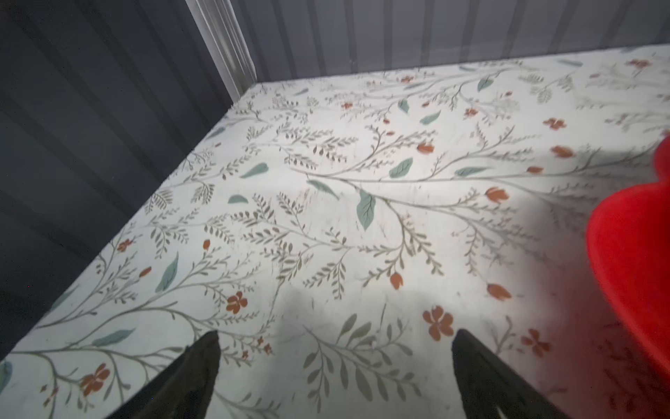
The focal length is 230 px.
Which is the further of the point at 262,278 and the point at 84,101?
the point at 84,101

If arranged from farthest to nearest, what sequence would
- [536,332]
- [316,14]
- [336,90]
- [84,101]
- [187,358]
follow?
[316,14] > [336,90] > [84,101] > [536,332] > [187,358]

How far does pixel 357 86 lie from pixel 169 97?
0.263 metres

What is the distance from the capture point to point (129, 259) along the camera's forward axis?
0.663 feet

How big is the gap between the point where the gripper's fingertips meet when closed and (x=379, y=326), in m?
0.050

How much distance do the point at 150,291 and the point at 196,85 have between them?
315 millimetres

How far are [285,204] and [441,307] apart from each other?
0.466 ft

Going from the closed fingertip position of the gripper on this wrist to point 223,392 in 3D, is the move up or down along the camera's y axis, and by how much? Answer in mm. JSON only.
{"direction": "down", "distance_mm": 43}

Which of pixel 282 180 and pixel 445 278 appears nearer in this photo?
pixel 445 278

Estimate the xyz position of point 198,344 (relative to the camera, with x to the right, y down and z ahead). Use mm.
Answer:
(-49, 45, 84)

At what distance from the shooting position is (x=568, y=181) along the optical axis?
0.174 meters

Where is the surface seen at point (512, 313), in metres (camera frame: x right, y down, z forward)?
(0.095, 0.052, 0.126)

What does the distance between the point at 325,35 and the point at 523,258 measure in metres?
0.397

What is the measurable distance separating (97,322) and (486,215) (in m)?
0.289

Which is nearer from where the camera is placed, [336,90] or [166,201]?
[166,201]

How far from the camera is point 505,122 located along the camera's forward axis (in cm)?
22.9

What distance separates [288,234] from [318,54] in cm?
34.1

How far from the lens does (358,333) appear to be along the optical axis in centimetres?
13.5

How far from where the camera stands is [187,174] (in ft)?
0.879

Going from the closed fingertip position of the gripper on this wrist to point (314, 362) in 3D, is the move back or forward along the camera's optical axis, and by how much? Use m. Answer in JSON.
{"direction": "forward", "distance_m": 0.036}

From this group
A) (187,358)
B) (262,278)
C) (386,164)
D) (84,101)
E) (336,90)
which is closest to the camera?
(187,358)

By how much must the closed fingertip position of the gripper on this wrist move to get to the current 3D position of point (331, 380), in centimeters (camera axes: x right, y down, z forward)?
(-0.1, 3.3, 2.9)

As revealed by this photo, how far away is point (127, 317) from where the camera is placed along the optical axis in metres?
0.167

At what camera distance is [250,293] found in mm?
162

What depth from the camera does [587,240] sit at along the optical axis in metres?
0.093

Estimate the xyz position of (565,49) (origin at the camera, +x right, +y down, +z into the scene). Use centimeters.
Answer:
(32.0, -20.8, 32.7)

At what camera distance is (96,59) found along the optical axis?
9.75 inches
